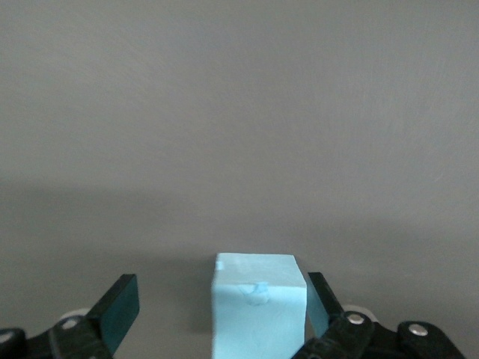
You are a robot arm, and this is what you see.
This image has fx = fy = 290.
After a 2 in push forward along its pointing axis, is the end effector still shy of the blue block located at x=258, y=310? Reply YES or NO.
NO
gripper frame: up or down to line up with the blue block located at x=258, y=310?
down
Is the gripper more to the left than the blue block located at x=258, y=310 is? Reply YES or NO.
YES
